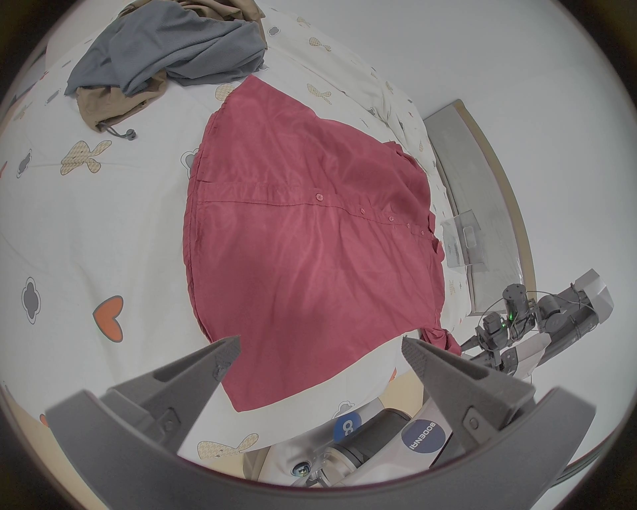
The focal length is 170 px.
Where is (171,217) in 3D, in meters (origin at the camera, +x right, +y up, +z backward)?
(-0.154, 0.040, -0.143)

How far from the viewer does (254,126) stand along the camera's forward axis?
0.208 m

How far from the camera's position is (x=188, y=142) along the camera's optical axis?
161mm

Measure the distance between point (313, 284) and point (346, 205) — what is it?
15.5 centimetres

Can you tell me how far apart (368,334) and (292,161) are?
0.285 meters

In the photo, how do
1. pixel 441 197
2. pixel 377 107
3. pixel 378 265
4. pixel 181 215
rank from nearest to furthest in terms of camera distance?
pixel 181 215 → pixel 378 265 → pixel 377 107 → pixel 441 197

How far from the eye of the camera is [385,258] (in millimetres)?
320

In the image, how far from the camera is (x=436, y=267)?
0.441 metres

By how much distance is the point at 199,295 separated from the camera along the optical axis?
14.5 centimetres

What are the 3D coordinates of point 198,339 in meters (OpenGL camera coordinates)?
(-0.118, -0.083, -0.138)

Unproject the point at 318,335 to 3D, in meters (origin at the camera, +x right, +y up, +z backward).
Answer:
(0.001, -0.097, -0.198)

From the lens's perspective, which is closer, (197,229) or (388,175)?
(197,229)

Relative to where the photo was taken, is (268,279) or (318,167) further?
(318,167)

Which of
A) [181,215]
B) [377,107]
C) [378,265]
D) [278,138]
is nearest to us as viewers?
[181,215]

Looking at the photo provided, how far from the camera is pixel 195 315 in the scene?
0.454ft

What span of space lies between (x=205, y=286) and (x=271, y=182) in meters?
0.150

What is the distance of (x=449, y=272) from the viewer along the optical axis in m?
0.611

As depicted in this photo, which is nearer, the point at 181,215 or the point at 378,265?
the point at 181,215

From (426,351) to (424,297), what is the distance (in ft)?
1.190

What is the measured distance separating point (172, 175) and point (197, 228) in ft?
0.248

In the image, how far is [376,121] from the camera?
52.2cm

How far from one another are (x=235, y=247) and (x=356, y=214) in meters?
0.211

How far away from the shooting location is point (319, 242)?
0.758 feet
